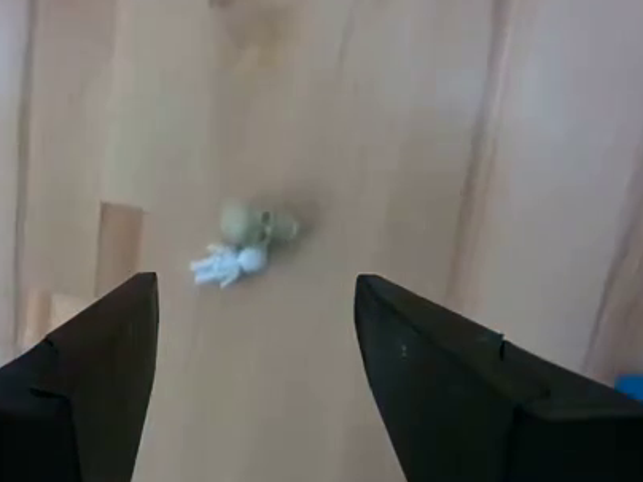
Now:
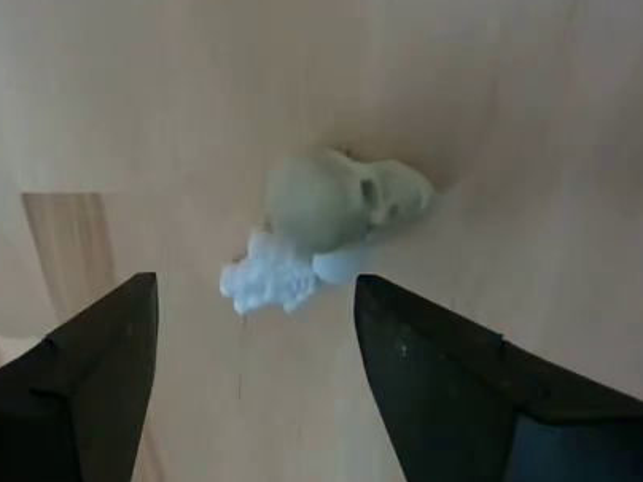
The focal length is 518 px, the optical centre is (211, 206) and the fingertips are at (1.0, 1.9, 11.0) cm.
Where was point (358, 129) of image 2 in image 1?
[271, 190]
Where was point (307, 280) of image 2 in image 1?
[235, 268]
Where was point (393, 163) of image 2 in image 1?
[282, 209]
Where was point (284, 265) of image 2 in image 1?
[224, 257]
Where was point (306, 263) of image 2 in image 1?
[236, 257]
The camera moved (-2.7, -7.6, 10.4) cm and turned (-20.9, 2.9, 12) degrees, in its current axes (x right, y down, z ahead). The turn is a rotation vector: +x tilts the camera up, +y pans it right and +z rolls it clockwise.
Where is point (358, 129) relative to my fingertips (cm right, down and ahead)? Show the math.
Same point in image 1: (271, 190)
Lens distortion: small
With the camera's turn undone = (271, 190) rotated by (20.9, -2.9, -12) degrees = (222, -19)
Shift in y = -19 - 129 = -148 px
Pixels from centre = -19 - 206 = -225 px
Depth = (focal length * move down - pixels from centre * move ahead) / shift = (518 * (-7.6) - (-225) * 10.4) / (-148) = (-3936.8 - (-2340)) / (-148) = -1596.8 / (-148) = 10.8 cm
Right of the camera = (x - centre x) * depth / focal length = (358 - 211) * 10.8 / 518 = 3.1 cm
Down from the camera = (y - centre y) * depth / focal length = (129 - 206) * 10.8 / 518 = -1.6 cm
Offset = (right, down, depth) - fingertips = (3.1, -1.6, 10.8) - (1.0, 1.9, 11.0) = (2.1, -3.5, -0.2) cm
If I closed now, would that point be between the fingertips? no
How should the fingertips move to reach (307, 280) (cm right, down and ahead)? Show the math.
Same point in image 1: (235, 268)
Lens distortion: small
With the camera's turn undone = (235, 268) rotated by (20.9, -2.9, -12) degrees = (201, 74)
Shift in y = 74 - 280 = -206 px
Pixels from centre = 74 - 206 = -132 px
Depth = (focal length * move down - pixels from centre * move ahead) / shift = (518 * (-7.6) - (-132) * 10.4) / (-206) = (-3936.8 - (-1372.8)) / (-206) = -2564 / (-206) = 12.4 cm
Right of the camera = (x - centre x) * depth / focal length = (307 - 211) * 12.4 / 518 = 2.3 cm
Down from the camera = (y - centre y) * depth / focal length = (280 - 206) * 12.4 / 518 = 1.8 cm
Offset = (right, down, depth) - fingertips = (2.3, 1.8, 12.4) - (1.0, 1.9, 11.0) = (1.3, -0.1, 1.4) cm
If I closed now, would that point be between the fingertips? maybe
